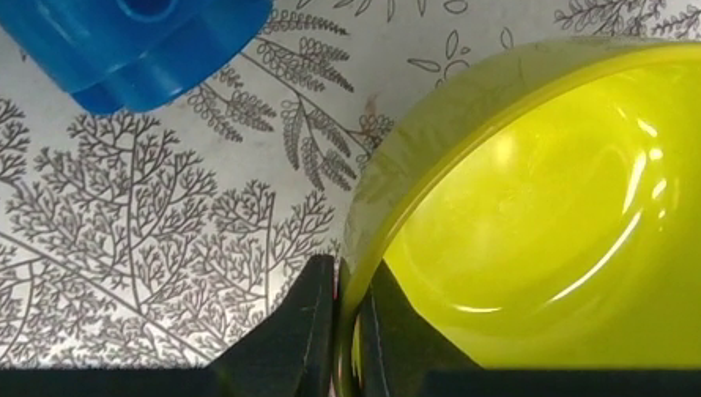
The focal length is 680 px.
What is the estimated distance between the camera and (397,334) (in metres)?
0.096

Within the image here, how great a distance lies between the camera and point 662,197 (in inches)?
6.82

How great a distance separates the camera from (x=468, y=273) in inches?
6.91

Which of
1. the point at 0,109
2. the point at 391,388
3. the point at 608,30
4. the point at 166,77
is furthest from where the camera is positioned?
the point at 608,30

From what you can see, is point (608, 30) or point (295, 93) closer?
point (295, 93)

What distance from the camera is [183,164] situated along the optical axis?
0.157m

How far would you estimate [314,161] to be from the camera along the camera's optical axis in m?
0.168

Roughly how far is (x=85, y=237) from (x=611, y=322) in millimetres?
134

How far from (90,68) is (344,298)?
0.186ft

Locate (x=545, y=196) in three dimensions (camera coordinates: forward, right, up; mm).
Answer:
(171, 49, 1)

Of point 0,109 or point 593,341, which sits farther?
point 593,341

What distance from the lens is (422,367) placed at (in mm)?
84

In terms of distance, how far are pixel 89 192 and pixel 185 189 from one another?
0.069ft

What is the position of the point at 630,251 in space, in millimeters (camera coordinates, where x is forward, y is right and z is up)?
(180, 75, -14)

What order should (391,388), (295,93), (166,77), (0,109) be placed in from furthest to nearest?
1. (295,93)
2. (0,109)
3. (166,77)
4. (391,388)

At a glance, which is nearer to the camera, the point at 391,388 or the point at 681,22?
the point at 391,388

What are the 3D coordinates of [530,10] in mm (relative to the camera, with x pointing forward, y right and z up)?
(172, 46, 48)

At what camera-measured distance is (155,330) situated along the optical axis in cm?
17.2

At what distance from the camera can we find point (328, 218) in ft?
0.577

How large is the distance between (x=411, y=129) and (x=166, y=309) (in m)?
0.084

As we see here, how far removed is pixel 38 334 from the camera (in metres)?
0.162

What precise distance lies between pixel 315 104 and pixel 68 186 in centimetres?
5.9

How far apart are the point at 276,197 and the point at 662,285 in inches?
4.04
